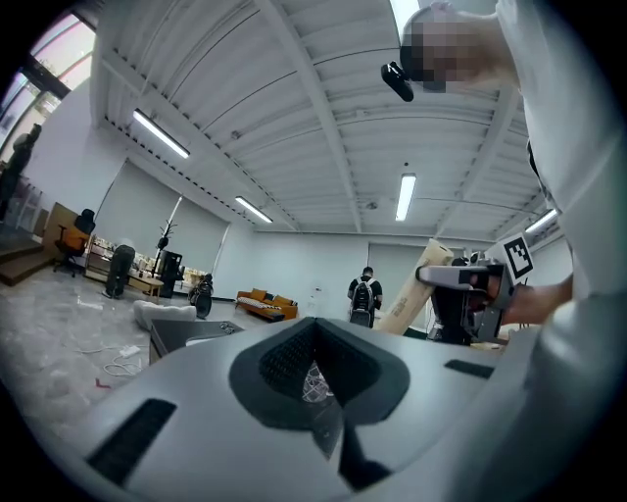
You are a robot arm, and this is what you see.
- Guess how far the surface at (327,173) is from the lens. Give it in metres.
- That's 2.30 m.
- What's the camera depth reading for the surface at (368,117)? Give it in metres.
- The surface at (368,117) sits about 1.26 m away.
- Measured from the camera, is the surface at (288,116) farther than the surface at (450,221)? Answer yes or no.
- no
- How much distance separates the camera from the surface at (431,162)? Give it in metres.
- That's 1.56 m.
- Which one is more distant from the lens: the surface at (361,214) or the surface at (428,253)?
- The surface at (361,214), by depth.
